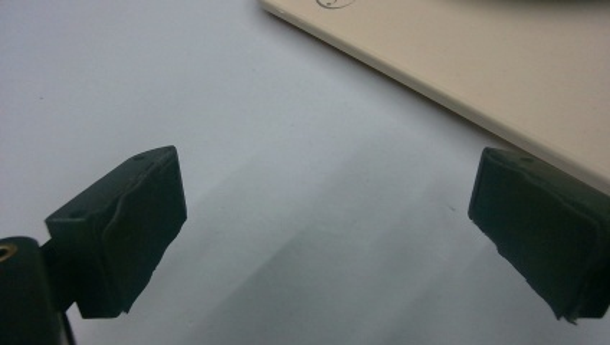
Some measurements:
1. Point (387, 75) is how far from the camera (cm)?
Somewhere near 14.9 centimetres.
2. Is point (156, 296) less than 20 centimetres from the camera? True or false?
True
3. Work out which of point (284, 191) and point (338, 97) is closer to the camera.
That would be point (284, 191).
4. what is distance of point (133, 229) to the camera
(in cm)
Point (133, 229) sits about 6.9 centimetres away.
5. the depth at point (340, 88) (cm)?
Approximately 15.6 centimetres.
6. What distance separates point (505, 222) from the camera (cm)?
Around 7.9 centimetres.
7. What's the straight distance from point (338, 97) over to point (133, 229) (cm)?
Around 11.2 centimetres.
